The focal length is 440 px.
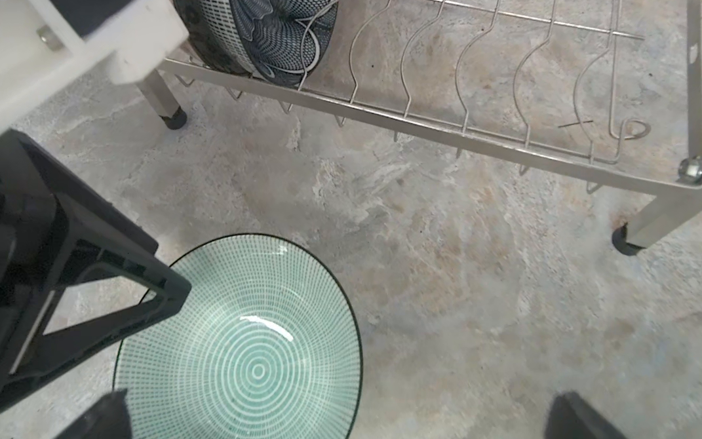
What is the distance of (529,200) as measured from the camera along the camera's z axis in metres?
0.28

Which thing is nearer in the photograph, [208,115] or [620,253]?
[620,253]

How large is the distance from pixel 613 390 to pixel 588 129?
0.15 meters

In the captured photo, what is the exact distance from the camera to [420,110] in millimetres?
308

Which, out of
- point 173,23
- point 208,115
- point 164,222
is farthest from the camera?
point 208,115

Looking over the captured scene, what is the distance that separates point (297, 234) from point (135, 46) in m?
0.17

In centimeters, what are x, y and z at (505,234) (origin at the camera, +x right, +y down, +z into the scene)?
(9.4, 0.8, 27.6)

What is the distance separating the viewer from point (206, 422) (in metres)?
0.24

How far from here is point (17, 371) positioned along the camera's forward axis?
145mm

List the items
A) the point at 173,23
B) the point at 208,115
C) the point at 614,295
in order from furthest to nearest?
the point at 208,115 > the point at 614,295 > the point at 173,23

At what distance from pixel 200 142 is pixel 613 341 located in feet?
0.93

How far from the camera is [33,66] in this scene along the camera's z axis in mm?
116

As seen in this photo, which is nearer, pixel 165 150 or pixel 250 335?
pixel 250 335

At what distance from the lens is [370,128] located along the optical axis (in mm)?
306

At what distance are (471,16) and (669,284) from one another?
0.21 m

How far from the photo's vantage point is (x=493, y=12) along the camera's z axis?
0.33m

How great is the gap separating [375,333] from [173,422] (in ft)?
0.37

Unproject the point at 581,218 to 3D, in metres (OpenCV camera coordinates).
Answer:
(0.141, -0.002, 0.276)

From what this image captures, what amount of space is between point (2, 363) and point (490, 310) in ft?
0.73

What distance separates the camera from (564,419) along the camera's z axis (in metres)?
0.10

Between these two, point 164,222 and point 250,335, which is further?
point 164,222

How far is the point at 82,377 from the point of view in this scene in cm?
26.5

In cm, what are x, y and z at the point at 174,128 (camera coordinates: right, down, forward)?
(-13.0, -6.3, 31.4)
